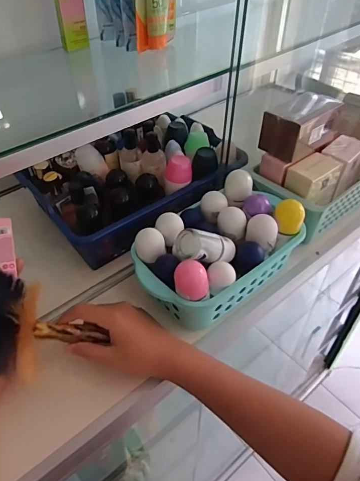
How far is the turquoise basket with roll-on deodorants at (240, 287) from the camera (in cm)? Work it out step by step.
Edges: (130, 251), (306, 234)
Real size ≈ 23.7 cm
Size in the image = sqrt((306 - 130)^2 + (251 - 234)^2) = 177 px
Focal length ≈ 360 px
Depth = focal length * real size / size in the image = 360 * 23.7 / 177 = 48.2 cm
